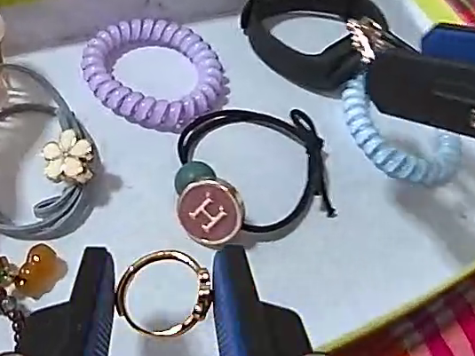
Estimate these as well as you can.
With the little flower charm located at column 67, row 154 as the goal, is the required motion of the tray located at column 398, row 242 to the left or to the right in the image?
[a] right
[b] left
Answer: [b]
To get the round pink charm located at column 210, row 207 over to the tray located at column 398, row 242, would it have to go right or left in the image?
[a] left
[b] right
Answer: [b]
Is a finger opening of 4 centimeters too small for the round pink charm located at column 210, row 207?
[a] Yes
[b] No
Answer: [b]
